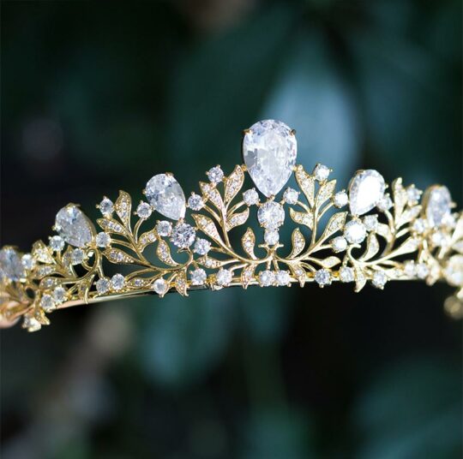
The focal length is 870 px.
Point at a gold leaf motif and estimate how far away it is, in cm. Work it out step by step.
Location: (306, 184)
Endpoints: (299, 166), (313, 205)
Apparent size = √((313 - 299)² + (205 - 166)²) = 41 px
Physical size ≈ 1.0 cm
Depth = focal length · physical size / apparent size = 870 · 1.0 / 41 = 21.2 cm
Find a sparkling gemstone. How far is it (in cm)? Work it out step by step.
Location: (269, 155)
Endpoints: (268, 120), (270, 195)
Apparent size = √((270 - 268)² + (195 - 120)²) = 75 px
Physical size ≈ 1.8 cm
Depth = focal length · physical size / apparent size = 870 · 1.8 / 75 = 20.9 cm
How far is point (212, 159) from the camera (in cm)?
26.8
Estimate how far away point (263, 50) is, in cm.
27.7
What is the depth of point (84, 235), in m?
0.213
